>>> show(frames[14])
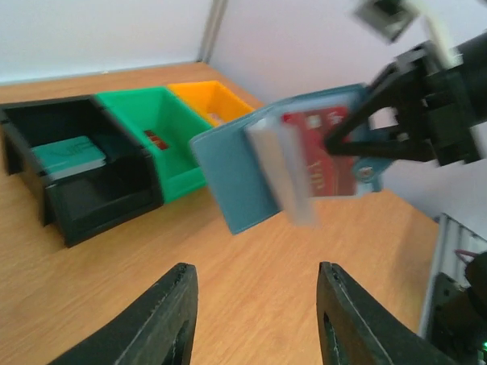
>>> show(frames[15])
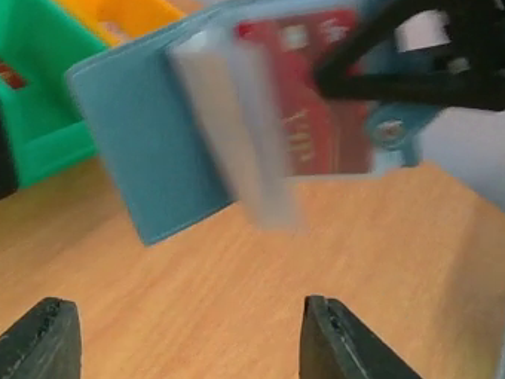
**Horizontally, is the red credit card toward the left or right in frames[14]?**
right

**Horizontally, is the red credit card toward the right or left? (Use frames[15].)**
right

